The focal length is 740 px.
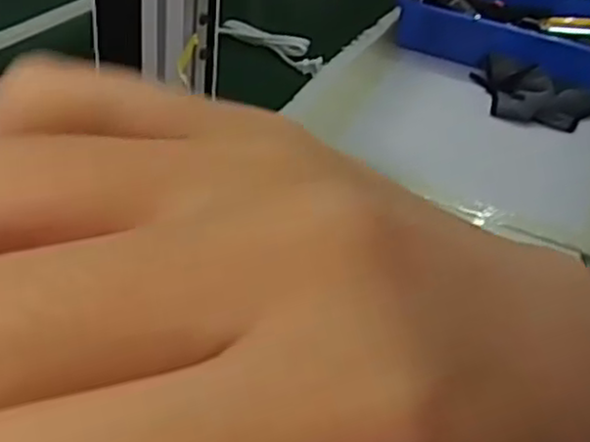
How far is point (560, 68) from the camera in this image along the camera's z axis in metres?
1.027

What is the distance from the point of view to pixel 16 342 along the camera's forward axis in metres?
0.065

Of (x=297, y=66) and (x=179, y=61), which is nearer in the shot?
(x=179, y=61)

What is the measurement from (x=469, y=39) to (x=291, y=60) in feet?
0.913

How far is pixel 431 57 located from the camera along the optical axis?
1160mm

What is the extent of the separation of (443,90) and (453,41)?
115 mm

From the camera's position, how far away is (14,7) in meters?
1.668

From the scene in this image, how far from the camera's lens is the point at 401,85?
42.68 inches

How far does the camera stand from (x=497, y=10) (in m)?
1.364

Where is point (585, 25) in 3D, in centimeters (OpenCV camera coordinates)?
(52.9, -35.5, 133.2)

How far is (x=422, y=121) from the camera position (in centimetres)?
106.4

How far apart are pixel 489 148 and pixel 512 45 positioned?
17.7 cm

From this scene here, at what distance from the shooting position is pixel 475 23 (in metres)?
1.116

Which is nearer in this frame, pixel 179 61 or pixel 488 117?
pixel 179 61

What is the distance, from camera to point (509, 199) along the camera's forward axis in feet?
3.088

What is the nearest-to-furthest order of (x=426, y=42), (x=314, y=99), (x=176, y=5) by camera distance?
1. (x=176, y=5)
2. (x=314, y=99)
3. (x=426, y=42)

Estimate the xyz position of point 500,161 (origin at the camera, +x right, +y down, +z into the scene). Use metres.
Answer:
(0.275, -0.079, 0.980)

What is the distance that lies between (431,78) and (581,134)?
23.2 centimetres

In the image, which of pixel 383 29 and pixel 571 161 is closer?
pixel 571 161

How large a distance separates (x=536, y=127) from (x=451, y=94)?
5.24 inches

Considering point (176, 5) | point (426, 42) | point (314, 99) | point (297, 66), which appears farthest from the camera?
point (426, 42)

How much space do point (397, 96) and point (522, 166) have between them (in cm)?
21.8

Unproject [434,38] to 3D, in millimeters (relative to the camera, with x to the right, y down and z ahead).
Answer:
(227, -295, 1189)
